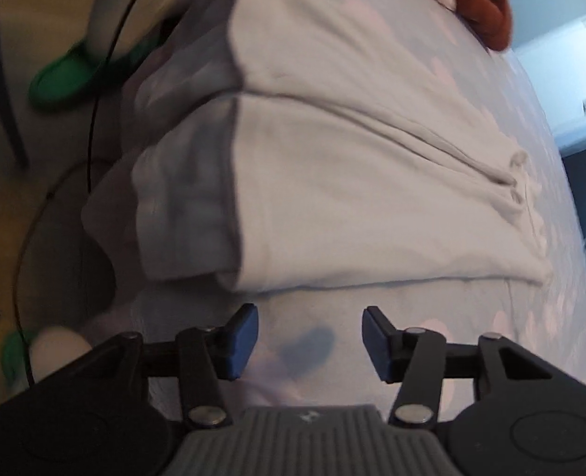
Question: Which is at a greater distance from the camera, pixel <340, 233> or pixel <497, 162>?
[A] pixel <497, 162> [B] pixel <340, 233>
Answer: A

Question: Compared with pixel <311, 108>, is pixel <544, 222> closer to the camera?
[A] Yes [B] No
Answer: B

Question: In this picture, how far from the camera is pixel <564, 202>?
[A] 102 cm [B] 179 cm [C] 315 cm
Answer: A

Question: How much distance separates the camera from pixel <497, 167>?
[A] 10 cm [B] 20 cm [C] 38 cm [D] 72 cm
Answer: C

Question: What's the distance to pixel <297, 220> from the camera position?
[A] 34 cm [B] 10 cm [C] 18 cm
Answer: C

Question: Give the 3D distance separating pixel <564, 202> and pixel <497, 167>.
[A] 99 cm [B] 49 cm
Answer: A

